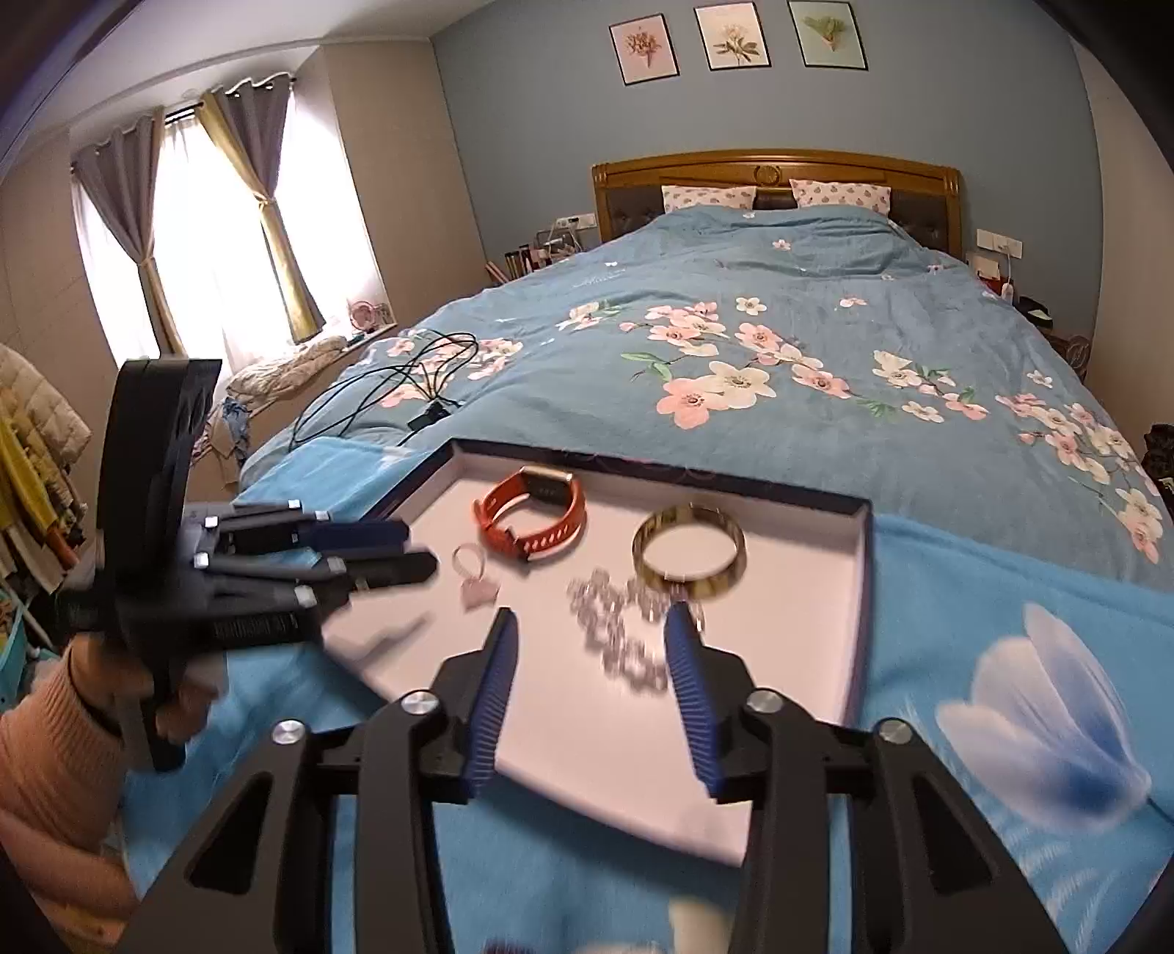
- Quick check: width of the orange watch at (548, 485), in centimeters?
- Approx. 6.6 cm
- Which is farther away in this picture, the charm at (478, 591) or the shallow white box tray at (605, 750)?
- The charm
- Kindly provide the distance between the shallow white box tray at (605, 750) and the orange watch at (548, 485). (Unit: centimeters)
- Approx. 16.8 cm
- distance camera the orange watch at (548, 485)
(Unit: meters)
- Approx. 0.287 m
